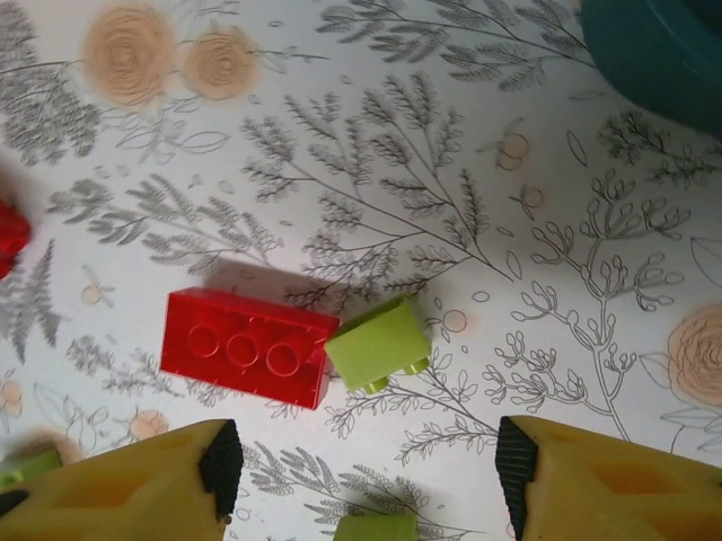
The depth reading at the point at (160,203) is 186 mm.
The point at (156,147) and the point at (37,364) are 118 mm apart.
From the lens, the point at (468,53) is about 161 mm away.
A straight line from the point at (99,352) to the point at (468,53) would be 201 mm long.
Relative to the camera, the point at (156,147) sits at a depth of 184 mm.
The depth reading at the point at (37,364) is 205 mm.
